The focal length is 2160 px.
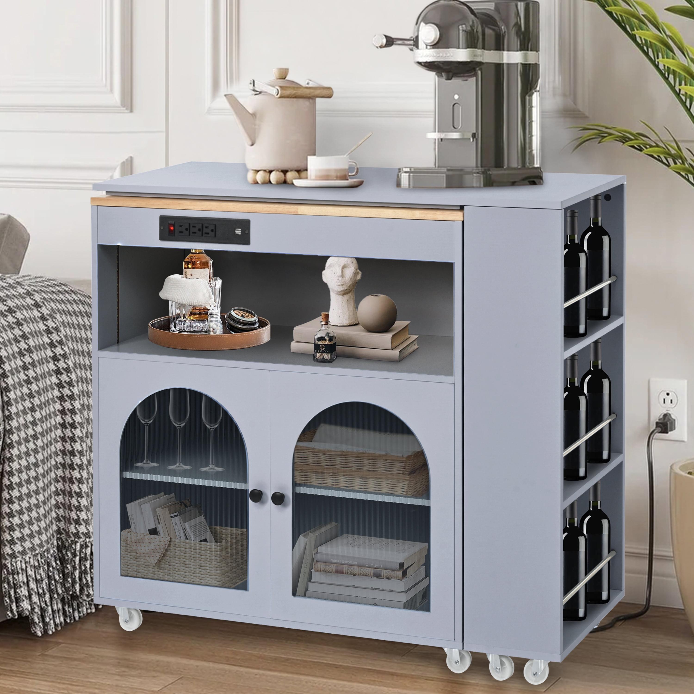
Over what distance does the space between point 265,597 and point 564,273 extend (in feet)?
2.61

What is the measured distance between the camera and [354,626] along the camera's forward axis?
378 cm

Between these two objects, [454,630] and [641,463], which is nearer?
[454,630]

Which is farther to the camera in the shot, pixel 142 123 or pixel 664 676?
pixel 142 123

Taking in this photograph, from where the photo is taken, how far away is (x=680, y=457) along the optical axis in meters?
4.41

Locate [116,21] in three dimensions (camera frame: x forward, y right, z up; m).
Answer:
(4.85, -0.52, 0.73)

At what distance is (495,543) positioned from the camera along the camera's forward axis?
3.59 m

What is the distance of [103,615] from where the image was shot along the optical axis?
436 cm

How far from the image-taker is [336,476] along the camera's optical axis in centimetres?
379

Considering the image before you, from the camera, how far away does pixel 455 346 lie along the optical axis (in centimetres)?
354

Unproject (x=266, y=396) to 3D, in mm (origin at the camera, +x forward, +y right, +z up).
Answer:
(3780, -140, -87)

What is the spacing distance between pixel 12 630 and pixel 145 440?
0.51 m

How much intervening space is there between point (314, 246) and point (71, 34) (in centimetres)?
157

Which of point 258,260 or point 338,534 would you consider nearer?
point 338,534

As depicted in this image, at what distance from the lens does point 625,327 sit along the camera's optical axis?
4.39m

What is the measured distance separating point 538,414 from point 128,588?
0.98 m

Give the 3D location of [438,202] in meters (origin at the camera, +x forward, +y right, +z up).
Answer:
(3.50, 0.15, 0.23)

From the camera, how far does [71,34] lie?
196 inches

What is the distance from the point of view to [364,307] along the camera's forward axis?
3.89 meters

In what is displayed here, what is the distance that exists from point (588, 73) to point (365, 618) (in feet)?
4.02

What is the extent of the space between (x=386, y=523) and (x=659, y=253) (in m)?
0.92
